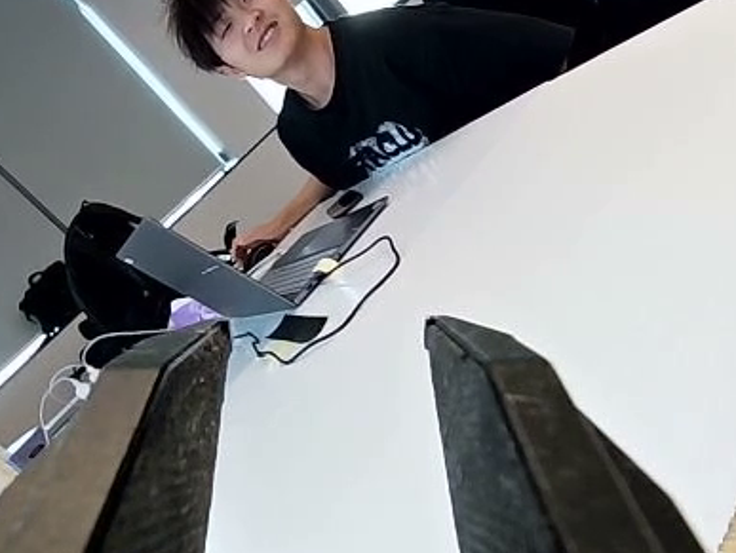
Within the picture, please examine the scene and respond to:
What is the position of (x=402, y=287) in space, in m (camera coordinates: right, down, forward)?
(0.035, 0.012, 0.605)

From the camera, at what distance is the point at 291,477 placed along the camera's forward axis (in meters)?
0.45

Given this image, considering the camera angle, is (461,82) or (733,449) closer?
(733,449)

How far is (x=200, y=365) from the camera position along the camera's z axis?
0.266ft

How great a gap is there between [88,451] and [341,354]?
1.715 ft

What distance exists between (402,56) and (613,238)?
66.0cm

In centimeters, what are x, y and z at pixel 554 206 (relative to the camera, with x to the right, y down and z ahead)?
(15.7, -5.9, 51.2)

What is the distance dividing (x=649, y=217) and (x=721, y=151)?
0.215 ft

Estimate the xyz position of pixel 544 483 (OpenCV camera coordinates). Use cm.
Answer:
(1.7, 2.1, 5.9)

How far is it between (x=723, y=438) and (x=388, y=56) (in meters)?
0.86

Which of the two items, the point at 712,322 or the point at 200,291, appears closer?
the point at 712,322

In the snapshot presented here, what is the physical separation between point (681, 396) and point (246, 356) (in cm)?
62.0

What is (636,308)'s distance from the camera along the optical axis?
34.1 centimetres

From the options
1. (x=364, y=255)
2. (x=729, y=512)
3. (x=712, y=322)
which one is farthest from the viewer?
(x=364, y=255)

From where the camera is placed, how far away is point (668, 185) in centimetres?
42.1

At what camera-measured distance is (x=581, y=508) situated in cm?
5.7

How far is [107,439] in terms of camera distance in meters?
0.06

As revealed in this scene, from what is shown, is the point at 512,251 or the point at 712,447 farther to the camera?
the point at 512,251

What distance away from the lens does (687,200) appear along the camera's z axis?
39.3 cm

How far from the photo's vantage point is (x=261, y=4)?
93.6 cm

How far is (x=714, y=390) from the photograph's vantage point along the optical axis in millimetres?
266

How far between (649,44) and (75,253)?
45.43 inches

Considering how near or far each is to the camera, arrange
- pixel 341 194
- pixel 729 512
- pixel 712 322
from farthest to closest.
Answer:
pixel 341 194
pixel 712 322
pixel 729 512
